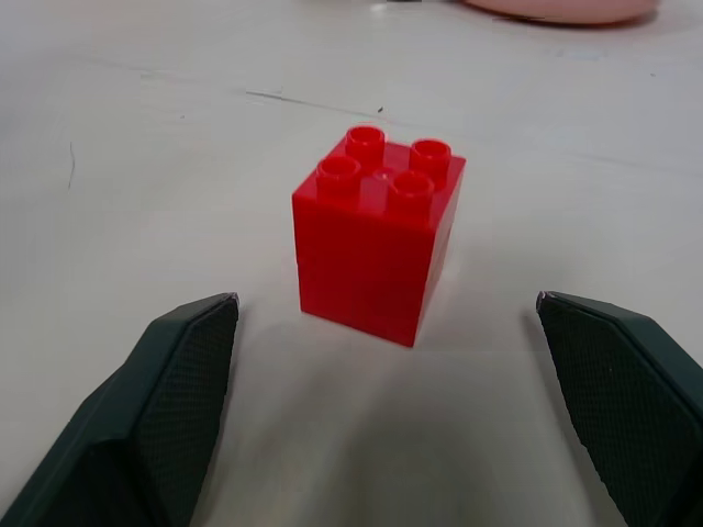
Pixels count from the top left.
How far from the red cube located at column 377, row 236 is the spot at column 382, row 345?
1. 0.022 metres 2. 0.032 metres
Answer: 2. 0.032 metres
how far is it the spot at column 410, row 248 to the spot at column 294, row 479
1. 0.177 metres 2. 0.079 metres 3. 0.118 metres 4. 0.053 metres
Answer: 4. 0.053 metres
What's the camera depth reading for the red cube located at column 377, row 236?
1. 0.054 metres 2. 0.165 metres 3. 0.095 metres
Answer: 3. 0.095 metres
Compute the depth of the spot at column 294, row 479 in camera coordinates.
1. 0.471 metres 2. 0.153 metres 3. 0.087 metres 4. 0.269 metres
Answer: 3. 0.087 metres
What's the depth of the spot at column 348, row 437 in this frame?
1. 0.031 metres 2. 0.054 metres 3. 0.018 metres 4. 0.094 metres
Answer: 4. 0.094 metres
